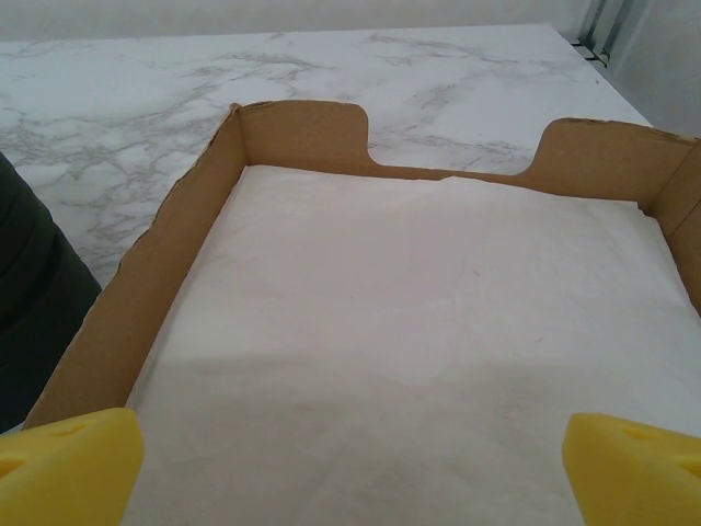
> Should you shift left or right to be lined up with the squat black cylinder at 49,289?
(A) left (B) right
(A)
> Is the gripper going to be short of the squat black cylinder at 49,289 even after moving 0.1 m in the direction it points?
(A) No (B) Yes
(A)
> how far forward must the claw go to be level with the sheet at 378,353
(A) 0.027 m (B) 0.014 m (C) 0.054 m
(C)
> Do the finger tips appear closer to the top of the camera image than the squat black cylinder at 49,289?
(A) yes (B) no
(B)
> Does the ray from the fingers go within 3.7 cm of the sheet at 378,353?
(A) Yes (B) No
(A)
